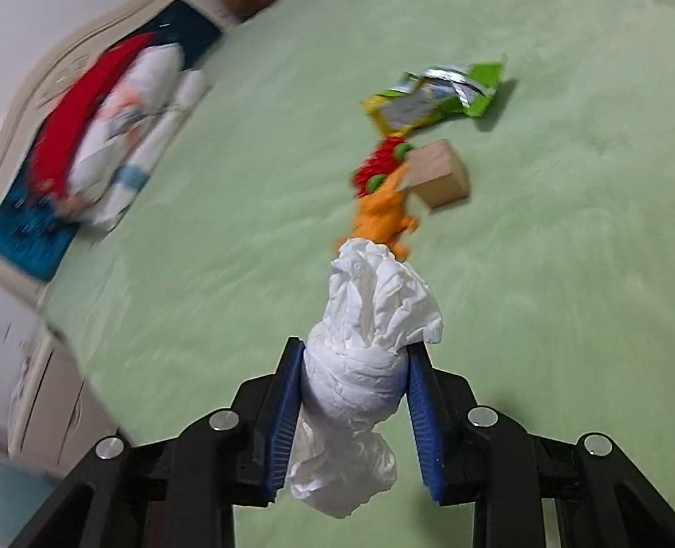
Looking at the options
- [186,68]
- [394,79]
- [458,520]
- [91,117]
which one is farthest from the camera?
[186,68]

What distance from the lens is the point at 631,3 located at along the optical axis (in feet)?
0.769

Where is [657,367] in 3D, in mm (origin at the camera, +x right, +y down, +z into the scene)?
(148, 47, 130)

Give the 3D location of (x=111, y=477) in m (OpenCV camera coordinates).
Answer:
(-0.042, 0.038, 0.056)

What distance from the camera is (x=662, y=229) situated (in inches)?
6.14

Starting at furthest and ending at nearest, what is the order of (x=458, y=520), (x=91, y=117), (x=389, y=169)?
(x=91, y=117) → (x=389, y=169) → (x=458, y=520)

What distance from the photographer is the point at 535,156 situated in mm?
245

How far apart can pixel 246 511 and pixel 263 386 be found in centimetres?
21.6

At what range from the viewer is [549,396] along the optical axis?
0.162 metres

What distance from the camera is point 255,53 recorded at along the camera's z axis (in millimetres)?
1124

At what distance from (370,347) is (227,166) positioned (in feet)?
1.964

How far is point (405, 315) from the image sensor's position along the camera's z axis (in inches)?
4.30

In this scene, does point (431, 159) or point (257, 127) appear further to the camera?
point (257, 127)

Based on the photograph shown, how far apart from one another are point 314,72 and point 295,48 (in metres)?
0.280

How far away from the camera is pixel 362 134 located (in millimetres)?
409

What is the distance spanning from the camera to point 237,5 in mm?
1784

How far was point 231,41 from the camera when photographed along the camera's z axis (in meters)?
1.668

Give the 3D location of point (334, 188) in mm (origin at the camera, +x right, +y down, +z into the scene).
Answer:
(-3, -85, 382)

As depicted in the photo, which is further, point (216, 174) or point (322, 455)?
point (216, 174)

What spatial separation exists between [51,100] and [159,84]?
72.6cm

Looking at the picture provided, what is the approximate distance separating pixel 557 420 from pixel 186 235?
569 mm

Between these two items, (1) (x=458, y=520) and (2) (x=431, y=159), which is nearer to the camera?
(1) (x=458, y=520)

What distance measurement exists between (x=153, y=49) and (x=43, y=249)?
2.962 ft
